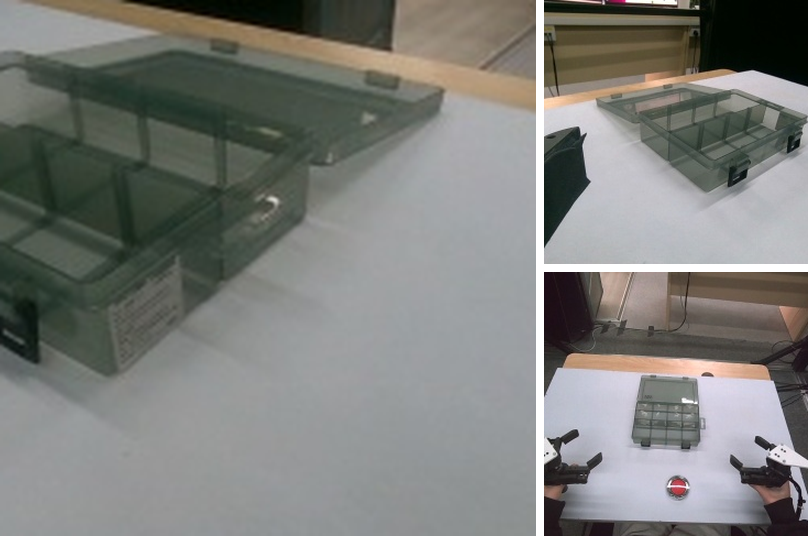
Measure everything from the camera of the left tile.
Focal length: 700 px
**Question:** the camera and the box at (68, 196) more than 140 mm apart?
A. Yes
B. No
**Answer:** A

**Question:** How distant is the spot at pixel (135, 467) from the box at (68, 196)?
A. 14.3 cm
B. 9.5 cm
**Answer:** A

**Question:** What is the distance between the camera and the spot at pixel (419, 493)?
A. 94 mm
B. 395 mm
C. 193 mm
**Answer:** C

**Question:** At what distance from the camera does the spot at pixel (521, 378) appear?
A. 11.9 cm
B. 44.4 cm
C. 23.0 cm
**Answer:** C

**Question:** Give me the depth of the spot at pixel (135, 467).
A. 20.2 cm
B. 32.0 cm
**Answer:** A

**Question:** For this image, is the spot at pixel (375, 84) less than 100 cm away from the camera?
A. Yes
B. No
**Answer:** A

